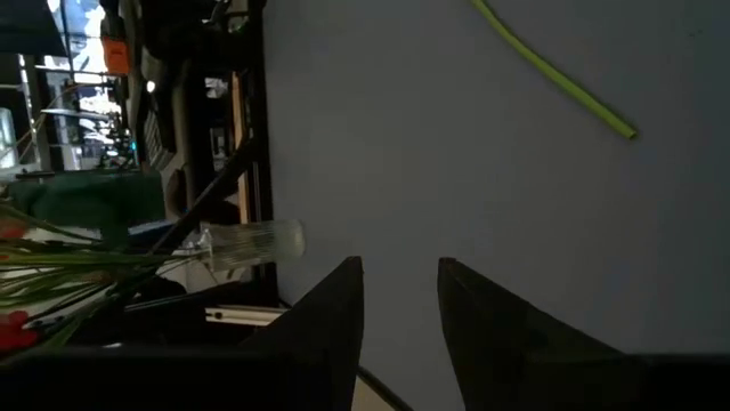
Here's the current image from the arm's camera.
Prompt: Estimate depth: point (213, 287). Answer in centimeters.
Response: 52.5 cm.

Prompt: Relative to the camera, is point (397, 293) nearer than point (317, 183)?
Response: Yes.

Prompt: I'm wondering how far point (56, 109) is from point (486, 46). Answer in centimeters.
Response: 426.3 cm.

